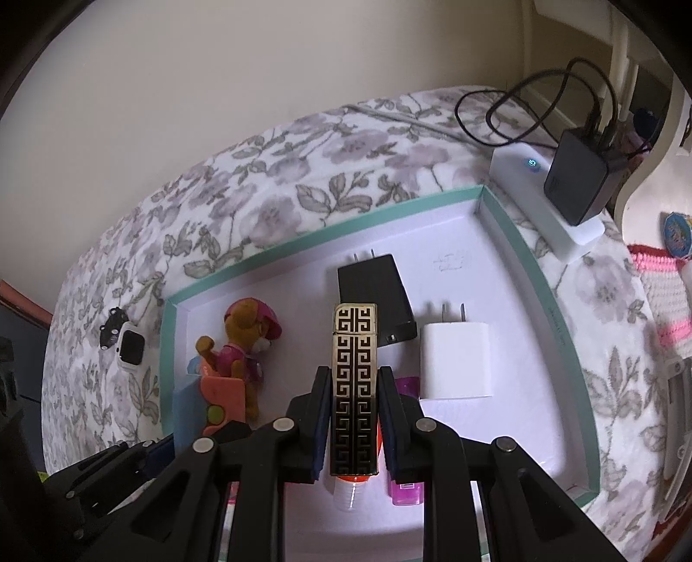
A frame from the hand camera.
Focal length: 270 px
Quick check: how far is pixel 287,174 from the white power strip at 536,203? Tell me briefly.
About 24.9 cm.
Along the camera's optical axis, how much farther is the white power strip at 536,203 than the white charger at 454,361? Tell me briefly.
About 2.9 cm.
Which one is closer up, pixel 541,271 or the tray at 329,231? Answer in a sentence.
Pixel 541,271 is in front.
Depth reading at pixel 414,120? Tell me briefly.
25.2 cm.
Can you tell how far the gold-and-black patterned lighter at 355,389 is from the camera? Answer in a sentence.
That's 10.8 cm.
